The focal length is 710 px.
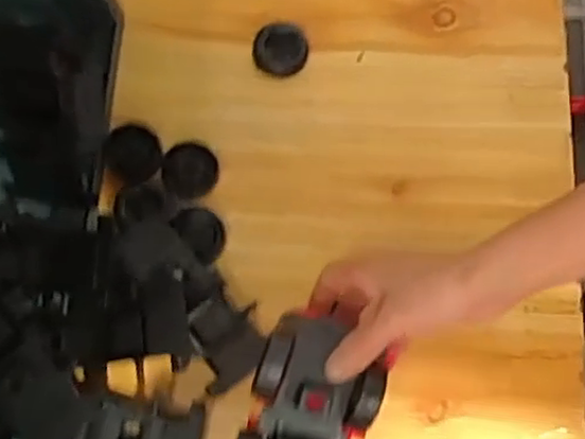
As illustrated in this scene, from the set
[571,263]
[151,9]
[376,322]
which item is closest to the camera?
[571,263]

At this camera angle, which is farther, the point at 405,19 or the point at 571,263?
the point at 405,19

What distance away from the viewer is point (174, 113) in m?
0.62

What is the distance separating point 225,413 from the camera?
0.57 m

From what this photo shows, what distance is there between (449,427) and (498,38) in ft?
1.11

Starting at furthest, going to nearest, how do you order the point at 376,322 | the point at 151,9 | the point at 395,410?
the point at 151,9 > the point at 395,410 > the point at 376,322

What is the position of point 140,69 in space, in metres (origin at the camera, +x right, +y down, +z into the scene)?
(-0.131, -0.129, 0.621)

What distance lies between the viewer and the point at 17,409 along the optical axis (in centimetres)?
53.2

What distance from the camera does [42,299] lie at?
1.814ft

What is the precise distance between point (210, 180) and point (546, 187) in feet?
0.93

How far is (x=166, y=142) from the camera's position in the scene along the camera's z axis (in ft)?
2.02

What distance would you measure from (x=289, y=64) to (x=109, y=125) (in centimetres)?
16.1

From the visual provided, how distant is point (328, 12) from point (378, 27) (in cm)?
4.7

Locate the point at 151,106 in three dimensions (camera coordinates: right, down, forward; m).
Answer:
(-0.121, -0.097, 0.619)

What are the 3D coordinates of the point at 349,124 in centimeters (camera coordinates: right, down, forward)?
(4.9, -8.2, 61.5)

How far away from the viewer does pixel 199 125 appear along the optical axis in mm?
617

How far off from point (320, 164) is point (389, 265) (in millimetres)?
104

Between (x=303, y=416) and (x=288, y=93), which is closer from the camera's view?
(x=303, y=416)

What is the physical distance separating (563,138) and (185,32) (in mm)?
341

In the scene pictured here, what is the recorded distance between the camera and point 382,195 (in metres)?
0.60

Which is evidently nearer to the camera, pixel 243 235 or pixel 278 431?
pixel 278 431

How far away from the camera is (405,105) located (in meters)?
0.62

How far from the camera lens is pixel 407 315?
0.45 m
